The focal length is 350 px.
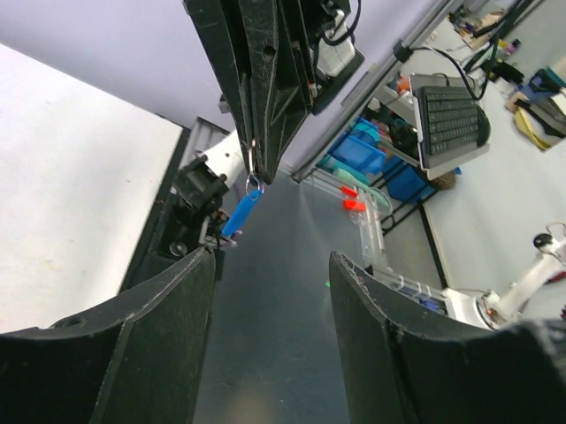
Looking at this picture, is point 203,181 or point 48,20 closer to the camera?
point 203,181

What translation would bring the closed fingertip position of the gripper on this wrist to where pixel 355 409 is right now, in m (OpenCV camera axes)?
(0.026, 0.036, -0.054)

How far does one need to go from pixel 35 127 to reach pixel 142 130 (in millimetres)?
194

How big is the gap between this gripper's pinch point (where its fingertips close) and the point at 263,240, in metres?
0.61

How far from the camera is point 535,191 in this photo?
2.10m

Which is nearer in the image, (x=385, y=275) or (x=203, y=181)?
(x=203, y=181)

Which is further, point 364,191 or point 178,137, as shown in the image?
point 364,191

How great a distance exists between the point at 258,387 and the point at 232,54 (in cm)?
52.5

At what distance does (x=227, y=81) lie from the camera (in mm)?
221

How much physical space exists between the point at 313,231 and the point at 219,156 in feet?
1.21

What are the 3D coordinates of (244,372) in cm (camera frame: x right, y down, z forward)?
(-6.1, 26.0, 57.4)

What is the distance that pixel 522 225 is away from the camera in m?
2.10

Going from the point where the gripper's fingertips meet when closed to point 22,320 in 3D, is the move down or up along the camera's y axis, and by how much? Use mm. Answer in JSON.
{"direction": "down", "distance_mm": 122}

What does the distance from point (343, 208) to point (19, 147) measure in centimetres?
74.3

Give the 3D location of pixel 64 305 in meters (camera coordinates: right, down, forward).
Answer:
(-0.310, 0.128, 0.492)

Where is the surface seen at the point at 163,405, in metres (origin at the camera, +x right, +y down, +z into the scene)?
(-0.031, 0.050, 0.091)

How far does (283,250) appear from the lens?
773 mm

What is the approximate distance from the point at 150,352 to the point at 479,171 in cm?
282.9

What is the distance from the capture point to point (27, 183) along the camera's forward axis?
55.9 cm

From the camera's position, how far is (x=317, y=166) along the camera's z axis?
1.04 meters

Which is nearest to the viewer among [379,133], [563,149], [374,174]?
[374,174]

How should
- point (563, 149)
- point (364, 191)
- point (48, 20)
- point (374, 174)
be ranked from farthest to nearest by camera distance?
point (563, 149)
point (374, 174)
point (364, 191)
point (48, 20)

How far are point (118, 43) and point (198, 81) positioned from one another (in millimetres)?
175

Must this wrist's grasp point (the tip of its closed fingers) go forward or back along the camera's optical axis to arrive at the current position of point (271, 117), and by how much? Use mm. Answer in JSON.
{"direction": "forward", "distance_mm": 81}

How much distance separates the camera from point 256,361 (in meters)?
0.59

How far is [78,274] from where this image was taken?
0.52 metres

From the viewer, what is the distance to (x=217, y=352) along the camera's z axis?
57.0 centimetres
